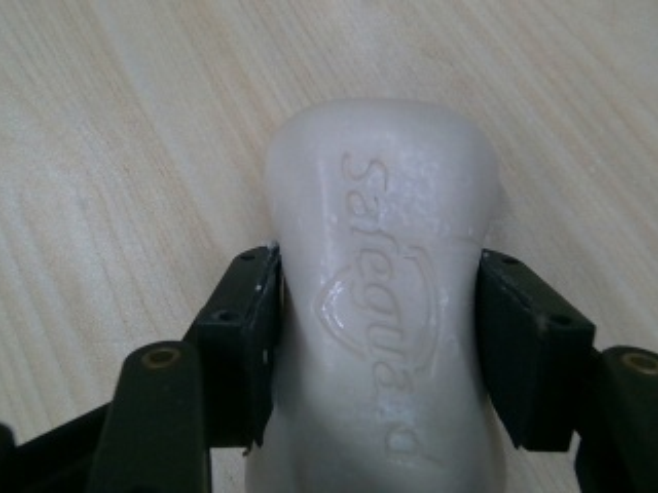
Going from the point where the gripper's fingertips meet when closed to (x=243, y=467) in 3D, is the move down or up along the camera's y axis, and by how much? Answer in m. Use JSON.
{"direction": "down", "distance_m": 0.038}

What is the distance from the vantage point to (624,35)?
0.129 meters

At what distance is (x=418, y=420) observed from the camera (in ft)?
0.244

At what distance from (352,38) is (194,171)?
5.8 cm

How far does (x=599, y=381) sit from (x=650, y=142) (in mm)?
92

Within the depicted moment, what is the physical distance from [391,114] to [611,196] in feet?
0.246

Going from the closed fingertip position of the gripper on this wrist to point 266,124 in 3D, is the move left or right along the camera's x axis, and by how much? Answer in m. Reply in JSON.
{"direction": "left", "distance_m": 0.026}

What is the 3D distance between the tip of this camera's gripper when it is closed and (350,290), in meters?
0.035

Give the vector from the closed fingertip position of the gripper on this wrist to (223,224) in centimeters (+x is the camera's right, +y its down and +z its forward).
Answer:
(-3.6, -1.2, 0.3)

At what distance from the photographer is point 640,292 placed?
0.117 m

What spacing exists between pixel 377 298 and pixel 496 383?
0.088 feet

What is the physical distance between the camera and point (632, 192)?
12.1cm

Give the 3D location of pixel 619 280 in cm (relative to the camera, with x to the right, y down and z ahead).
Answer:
(7.7, 0.9, 11.7)

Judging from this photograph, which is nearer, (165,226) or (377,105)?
(377,105)

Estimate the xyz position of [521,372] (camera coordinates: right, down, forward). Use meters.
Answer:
(0.031, 0.020, 0.072)

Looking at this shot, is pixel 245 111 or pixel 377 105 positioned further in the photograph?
pixel 245 111

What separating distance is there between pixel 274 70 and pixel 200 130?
0.087 feet

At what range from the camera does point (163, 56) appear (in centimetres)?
12.3

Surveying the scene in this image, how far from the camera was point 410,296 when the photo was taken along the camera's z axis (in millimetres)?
78

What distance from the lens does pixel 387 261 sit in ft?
0.258

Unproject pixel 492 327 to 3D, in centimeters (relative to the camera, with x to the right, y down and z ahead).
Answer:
(3.0, 1.5, 8.1)

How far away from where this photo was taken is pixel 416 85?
0.124 metres

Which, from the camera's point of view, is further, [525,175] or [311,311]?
[525,175]

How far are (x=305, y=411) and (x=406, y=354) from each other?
2.0cm

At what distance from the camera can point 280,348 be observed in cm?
8.5
